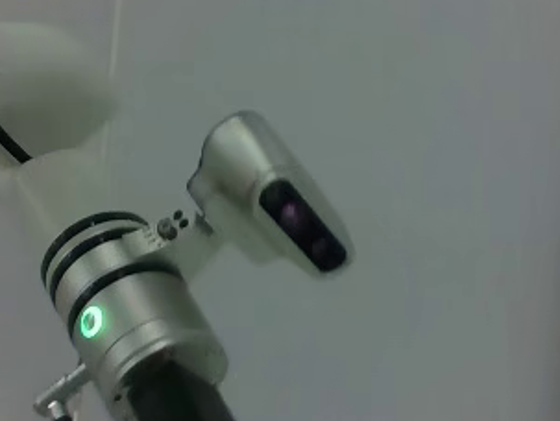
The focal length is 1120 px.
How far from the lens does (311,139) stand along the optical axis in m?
0.784

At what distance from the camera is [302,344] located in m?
0.792

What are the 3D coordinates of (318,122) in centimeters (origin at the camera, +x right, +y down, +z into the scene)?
(2.7, -6.1, 78.4)

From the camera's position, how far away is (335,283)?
0.792 m

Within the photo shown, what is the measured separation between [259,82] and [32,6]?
15.8 cm

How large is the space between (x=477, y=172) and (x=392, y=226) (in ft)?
0.243

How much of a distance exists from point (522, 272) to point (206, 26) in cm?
29.1

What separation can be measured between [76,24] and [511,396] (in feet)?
1.341

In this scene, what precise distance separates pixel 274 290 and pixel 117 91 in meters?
0.175

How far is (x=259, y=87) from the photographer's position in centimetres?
77.3

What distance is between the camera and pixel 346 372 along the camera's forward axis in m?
0.799

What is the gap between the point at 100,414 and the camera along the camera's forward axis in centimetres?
76.4

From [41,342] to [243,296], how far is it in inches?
5.56

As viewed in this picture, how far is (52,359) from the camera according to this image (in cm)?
75.2

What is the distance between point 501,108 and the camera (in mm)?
815

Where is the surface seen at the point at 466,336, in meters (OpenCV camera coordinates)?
(0.137, 0.093, 0.817)

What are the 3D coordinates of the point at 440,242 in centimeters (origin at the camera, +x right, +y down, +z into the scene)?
(11.6, 2.4, 81.0)

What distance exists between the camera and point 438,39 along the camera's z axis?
0.801 metres
